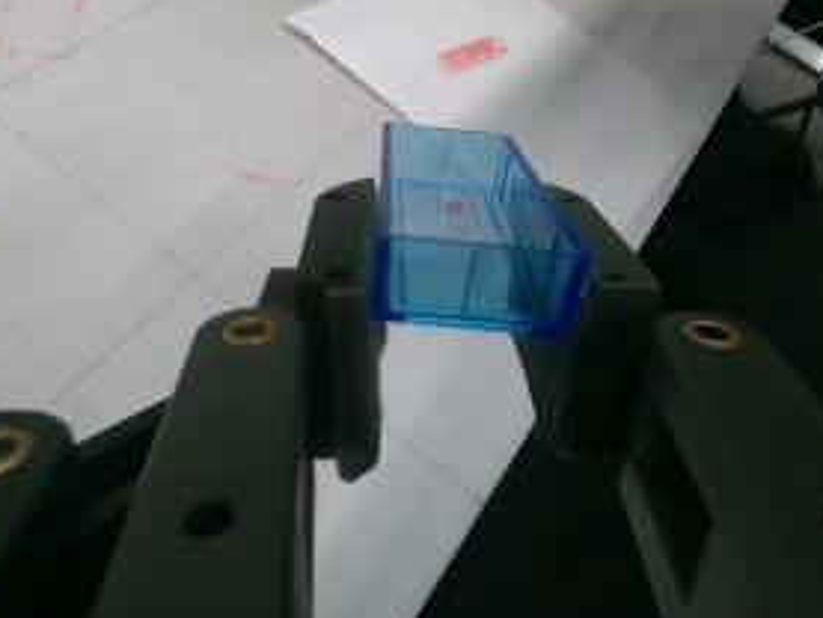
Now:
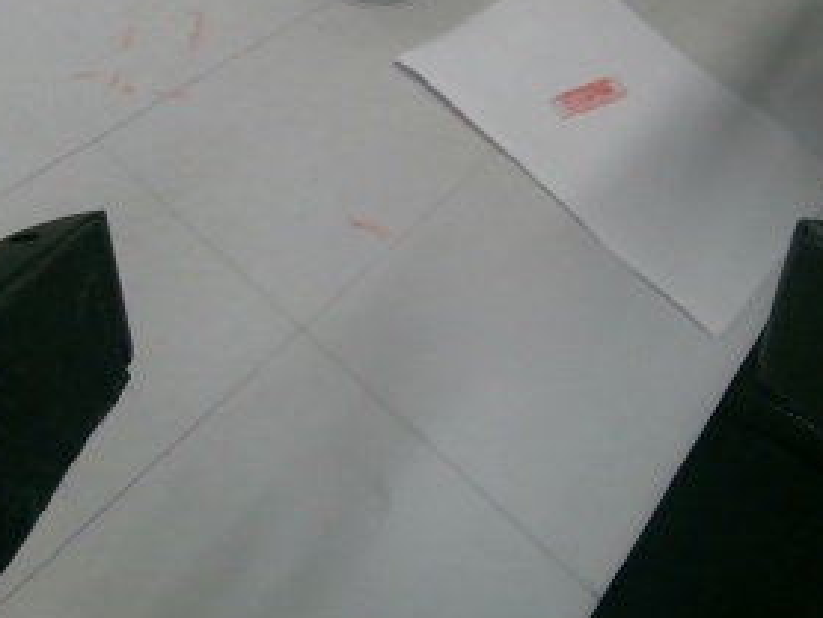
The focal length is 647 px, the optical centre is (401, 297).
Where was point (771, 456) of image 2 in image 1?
hidden
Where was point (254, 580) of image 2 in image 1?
hidden
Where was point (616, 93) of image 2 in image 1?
[497, 51]
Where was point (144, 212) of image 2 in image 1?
[31, 170]
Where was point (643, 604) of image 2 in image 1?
[525, 507]
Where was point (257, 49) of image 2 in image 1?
[143, 11]
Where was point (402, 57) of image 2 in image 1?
[290, 19]
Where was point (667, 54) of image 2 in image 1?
[544, 15]
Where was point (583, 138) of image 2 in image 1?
[466, 92]
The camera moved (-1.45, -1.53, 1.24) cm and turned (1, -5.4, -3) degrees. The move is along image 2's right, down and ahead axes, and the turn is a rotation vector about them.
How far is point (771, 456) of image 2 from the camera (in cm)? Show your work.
In image 1: hidden, so can't triangulate
Estimated depth ≈ 21.7 cm
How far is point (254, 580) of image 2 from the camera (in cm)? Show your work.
In image 1: hidden, so can't triangulate
Estimated depth ≈ 15.4 cm
